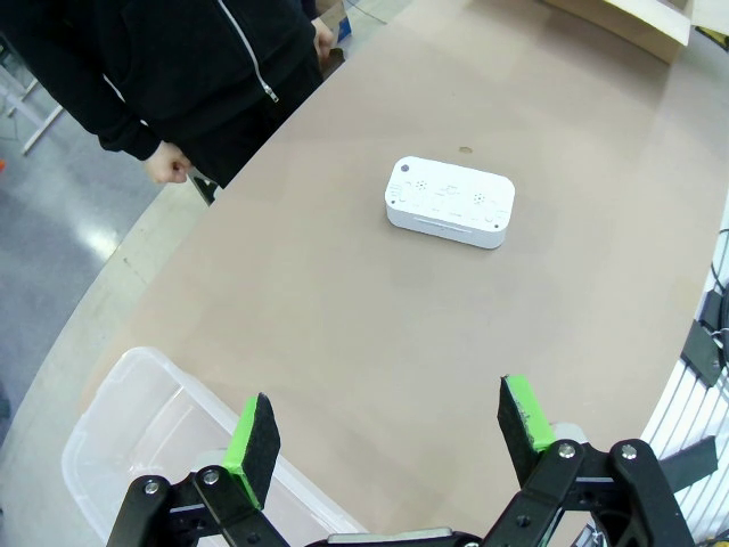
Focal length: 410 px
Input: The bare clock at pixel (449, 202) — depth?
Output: The scene depth at the bare clock at pixel (449, 202) is 0.423 metres.
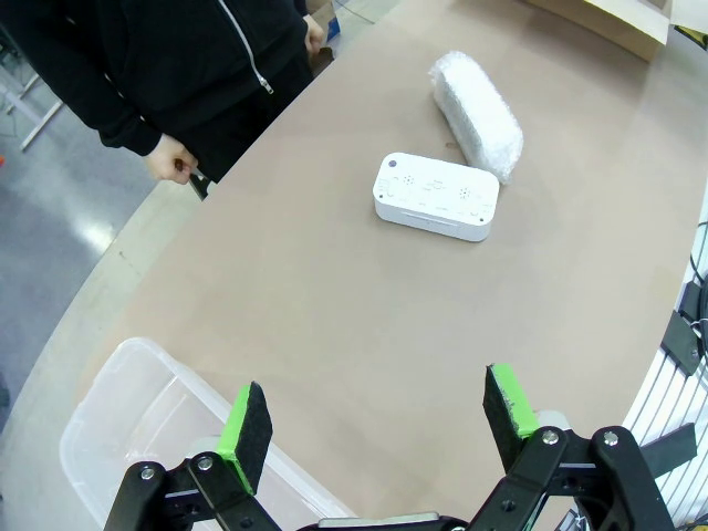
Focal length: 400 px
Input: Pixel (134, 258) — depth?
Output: The scene depth at pixel (134, 258) is 1.542 metres.
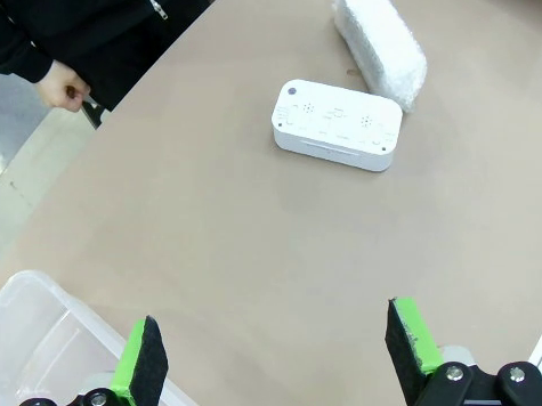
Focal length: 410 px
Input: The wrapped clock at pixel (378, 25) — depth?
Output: The scene depth at the wrapped clock at pixel (378, 25) is 0.425 metres.
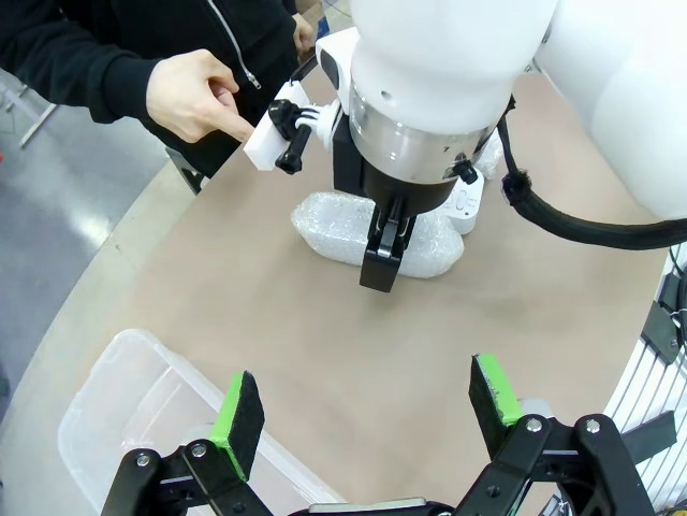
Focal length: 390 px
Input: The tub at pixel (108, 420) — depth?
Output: The scene depth at the tub at pixel (108, 420) is 0.389 metres.
